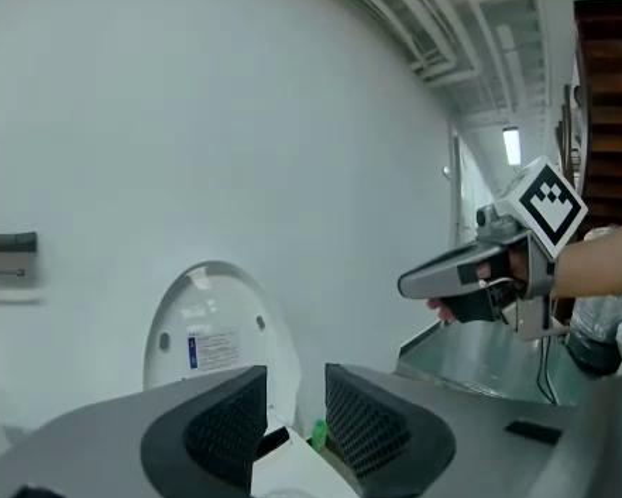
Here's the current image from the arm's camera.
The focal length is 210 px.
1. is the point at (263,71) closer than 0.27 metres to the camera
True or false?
false
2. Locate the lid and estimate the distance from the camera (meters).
(209,335), 0.49 metres
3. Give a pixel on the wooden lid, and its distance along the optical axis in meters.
no wooden lid in this image
